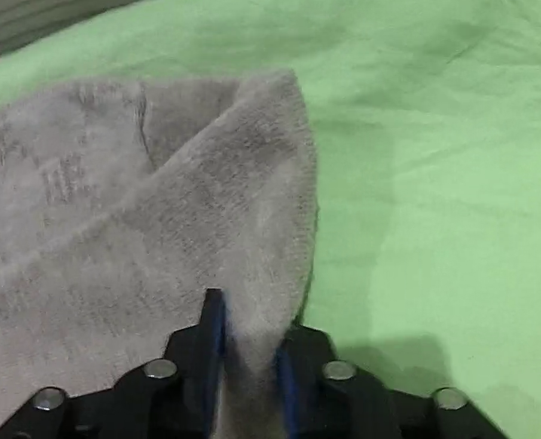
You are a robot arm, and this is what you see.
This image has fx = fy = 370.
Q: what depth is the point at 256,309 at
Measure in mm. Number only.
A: 97
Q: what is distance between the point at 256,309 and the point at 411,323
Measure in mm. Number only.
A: 48
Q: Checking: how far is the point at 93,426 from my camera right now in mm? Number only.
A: 60
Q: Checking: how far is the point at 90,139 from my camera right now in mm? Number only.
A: 134
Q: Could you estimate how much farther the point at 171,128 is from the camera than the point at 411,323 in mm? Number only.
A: 22
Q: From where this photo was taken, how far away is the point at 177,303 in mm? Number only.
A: 116
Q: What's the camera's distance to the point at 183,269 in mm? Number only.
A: 118
